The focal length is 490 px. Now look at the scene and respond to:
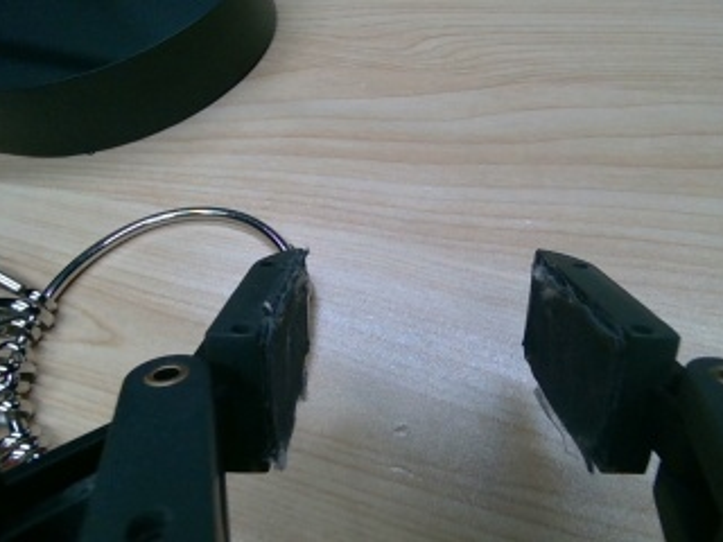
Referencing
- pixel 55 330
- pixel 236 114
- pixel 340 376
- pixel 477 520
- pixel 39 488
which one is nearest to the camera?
pixel 39 488

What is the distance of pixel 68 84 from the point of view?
168 mm

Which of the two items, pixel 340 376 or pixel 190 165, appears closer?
pixel 340 376

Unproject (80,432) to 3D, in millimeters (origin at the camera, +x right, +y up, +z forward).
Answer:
(-73, -42, 129)

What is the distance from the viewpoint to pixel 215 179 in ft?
0.577

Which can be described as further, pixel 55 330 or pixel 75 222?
pixel 75 222

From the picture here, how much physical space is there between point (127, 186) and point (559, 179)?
15.0cm

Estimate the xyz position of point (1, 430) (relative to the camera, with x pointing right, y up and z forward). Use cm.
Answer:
(-9.3, -4.1, 13.0)

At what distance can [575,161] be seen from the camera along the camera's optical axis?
0.157 metres

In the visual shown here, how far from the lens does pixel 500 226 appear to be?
0.147 meters

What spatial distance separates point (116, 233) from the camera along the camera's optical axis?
165 millimetres

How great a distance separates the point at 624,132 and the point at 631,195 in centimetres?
2.9

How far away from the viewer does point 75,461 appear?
0.064 m

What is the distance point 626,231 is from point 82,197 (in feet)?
0.602

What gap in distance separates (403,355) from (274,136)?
101 mm

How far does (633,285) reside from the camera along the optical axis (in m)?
0.130

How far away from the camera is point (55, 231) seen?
0.173 metres
